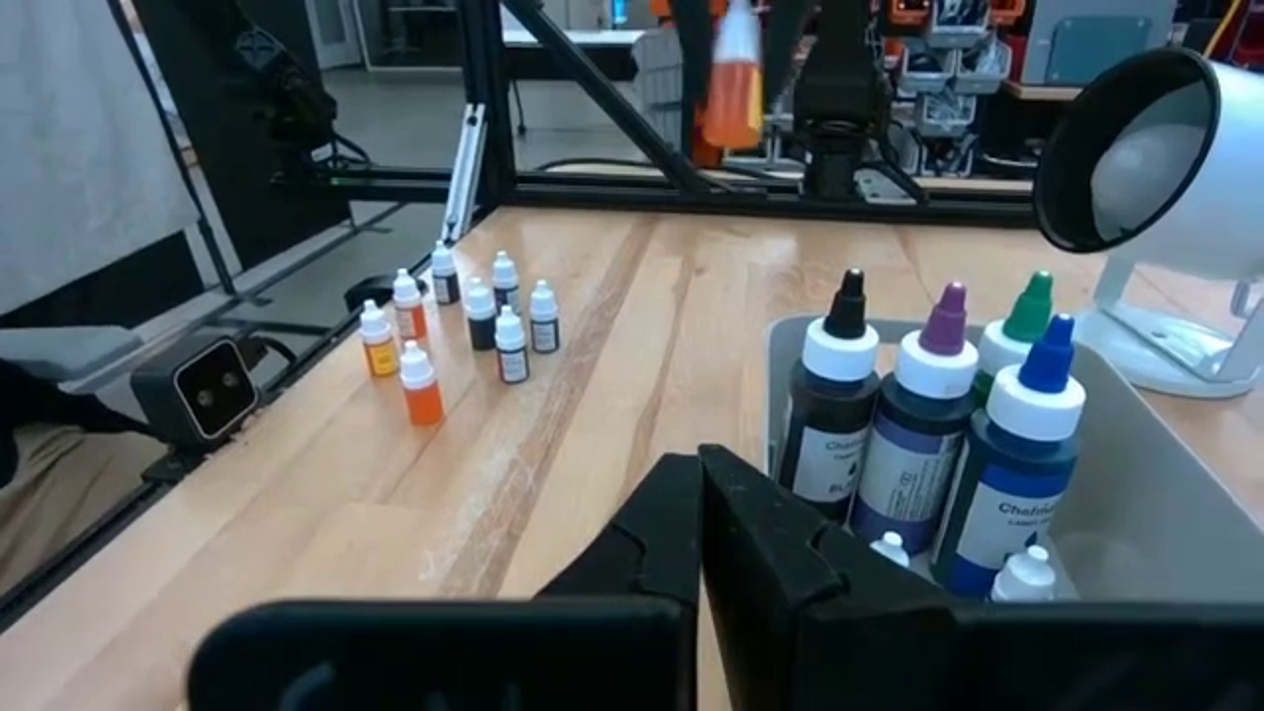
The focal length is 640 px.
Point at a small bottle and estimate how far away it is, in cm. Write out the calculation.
Pixel: (832, 376)
Edges: (792, 382), (875, 400)
Apparent size = √((875 - 792)² + (400 - 382)²) = 85 px
Real size ≈ 3.2 cm
Distance = focal length · real size / apparent size = 640 · 3.2 / 85 = 24.1 cm
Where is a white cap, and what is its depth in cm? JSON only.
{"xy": [1024, 581], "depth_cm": 21.0}
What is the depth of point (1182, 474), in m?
0.209
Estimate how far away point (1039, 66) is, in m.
1.910
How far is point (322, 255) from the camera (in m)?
2.874
